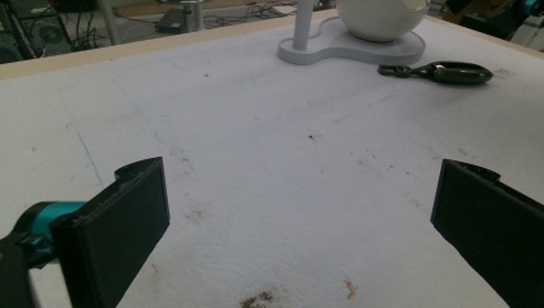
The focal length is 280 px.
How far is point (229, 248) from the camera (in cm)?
17.5
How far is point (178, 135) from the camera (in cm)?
25.5
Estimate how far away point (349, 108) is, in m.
0.317
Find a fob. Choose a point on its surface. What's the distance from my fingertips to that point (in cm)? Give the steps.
Where the fingertips would meet: at (296, 172), depth ≈ 11.4 cm
Fob: at (450, 72), depth ≈ 37.2 cm
Forward = object depth − fingertip depth = 37.2 − 11.4 = 25.8 cm
Right of the fingertips ≈ 23.1 cm
Down from the fingertips ≈ -11.7 cm
Distance = √(forward² + right² + down²) = √(25.8² + 23.1² + (-11.7)²) = 36.6 cm
